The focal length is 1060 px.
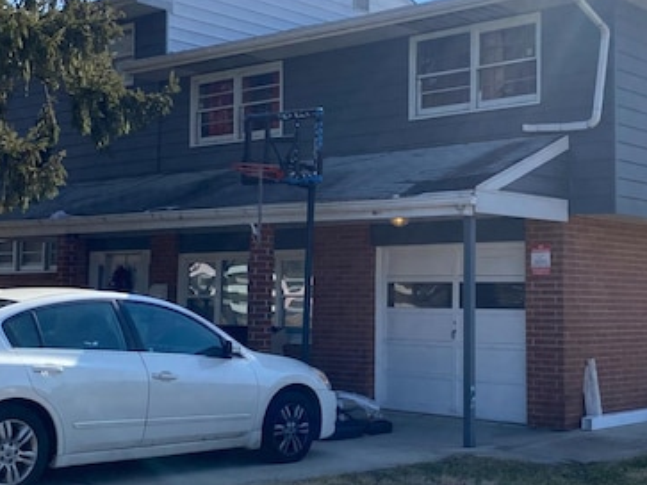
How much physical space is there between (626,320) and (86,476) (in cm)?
706

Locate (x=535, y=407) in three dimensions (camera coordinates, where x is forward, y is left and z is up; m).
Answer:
(12.00, -2.43, -1.89)

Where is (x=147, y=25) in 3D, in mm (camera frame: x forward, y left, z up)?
(17633, 2891, 3566)

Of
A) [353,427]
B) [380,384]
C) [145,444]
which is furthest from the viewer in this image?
[380,384]

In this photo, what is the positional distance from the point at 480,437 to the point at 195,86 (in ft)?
26.3

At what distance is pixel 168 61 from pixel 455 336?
6518 millimetres

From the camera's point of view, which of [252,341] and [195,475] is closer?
[195,475]

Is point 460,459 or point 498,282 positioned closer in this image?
point 460,459

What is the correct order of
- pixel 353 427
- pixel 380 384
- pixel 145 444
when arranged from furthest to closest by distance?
1. pixel 380 384
2. pixel 353 427
3. pixel 145 444

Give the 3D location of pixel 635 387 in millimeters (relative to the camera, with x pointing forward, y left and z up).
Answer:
(12851, -3857, -1801)

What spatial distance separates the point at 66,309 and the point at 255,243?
482cm

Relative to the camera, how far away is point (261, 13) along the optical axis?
1888cm

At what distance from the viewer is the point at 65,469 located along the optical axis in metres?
8.78

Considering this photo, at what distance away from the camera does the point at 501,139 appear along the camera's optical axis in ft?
41.2

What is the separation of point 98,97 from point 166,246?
4.40 metres

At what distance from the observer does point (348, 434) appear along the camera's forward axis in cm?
1097

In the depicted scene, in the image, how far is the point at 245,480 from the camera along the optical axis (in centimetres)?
837

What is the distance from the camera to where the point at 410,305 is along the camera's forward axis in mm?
13630

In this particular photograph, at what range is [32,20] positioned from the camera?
10.9 meters

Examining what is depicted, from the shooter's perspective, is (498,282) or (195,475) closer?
(195,475)

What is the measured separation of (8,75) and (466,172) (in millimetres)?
4997

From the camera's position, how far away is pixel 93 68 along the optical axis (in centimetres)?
1264

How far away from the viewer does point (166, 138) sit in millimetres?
17061
